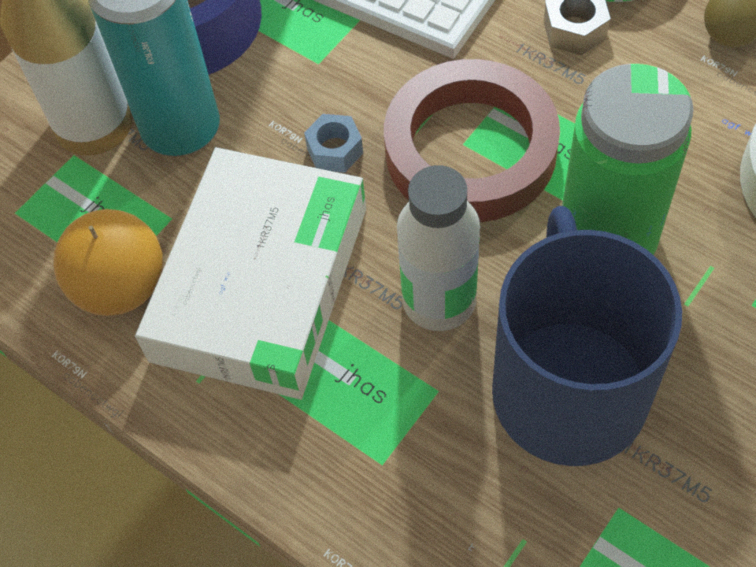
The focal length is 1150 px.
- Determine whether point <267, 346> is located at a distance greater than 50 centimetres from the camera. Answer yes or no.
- yes
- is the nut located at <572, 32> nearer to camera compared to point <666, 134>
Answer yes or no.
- no
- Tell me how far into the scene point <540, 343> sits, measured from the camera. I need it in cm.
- 66.4 centimetres
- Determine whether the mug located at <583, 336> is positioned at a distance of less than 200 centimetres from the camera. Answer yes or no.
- yes
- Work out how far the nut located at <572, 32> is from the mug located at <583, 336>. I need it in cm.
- 21.4 centimetres
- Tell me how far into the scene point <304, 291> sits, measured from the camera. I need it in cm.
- 65.2 centimetres
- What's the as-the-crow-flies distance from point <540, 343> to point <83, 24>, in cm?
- 32.1 centimetres
